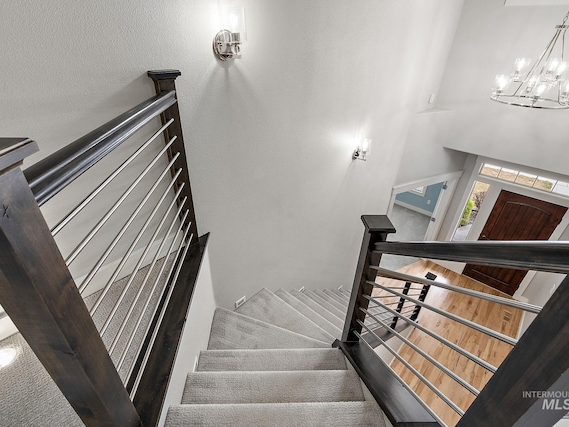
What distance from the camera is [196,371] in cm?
163

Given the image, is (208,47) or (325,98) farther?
(325,98)

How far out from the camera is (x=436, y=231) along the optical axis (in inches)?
236

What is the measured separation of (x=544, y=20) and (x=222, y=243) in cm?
507

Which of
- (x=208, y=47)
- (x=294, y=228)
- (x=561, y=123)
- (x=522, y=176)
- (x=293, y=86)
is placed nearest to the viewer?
(x=208, y=47)

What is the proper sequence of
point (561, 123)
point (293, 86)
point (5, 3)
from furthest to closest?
point (561, 123), point (293, 86), point (5, 3)

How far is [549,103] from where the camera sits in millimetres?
4148

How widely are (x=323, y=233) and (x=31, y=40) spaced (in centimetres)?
314

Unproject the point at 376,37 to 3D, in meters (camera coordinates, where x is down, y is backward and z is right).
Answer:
(-1.82, -3.01, 0.95)

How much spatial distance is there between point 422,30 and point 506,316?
14.8ft

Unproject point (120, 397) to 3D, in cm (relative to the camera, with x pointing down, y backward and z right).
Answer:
(52, -80, -47)

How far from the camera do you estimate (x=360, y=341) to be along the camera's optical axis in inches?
64.2

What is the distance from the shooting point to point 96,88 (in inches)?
49.9

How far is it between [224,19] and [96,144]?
133cm

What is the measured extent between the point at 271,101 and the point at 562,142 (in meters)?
4.36

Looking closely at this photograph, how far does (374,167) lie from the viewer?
161 inches

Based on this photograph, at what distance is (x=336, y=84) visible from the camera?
9.27 feet

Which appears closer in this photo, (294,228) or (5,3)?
(5,3)

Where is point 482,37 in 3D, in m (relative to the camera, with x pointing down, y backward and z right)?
(-2.61, -4.35, 2.92)

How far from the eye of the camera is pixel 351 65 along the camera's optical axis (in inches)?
113

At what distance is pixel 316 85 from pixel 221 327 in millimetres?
2219

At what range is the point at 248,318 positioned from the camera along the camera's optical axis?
231cm

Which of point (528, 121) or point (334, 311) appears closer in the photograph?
point (334, 311)
